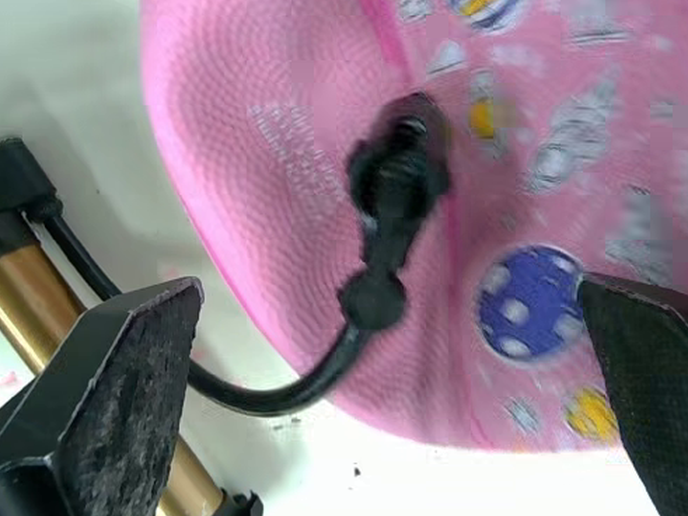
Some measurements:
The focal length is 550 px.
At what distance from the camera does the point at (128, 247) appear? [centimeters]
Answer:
About 22.3 cm.
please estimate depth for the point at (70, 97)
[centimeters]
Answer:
About 21.4 cm.
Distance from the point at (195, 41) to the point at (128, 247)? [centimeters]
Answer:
About 12.4 cm.
